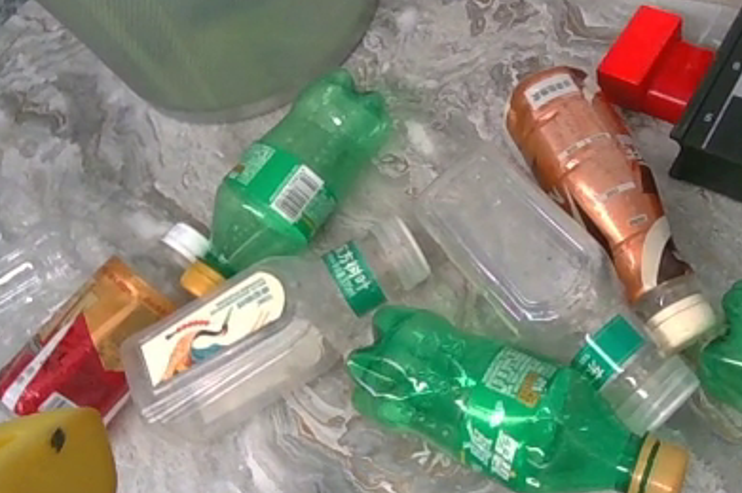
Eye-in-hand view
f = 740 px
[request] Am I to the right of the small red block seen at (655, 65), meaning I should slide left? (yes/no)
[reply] No.
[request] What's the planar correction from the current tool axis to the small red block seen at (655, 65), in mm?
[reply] Right by 116 mm / down by 70 mm.
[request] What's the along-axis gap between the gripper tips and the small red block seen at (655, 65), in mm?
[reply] 365 mm.
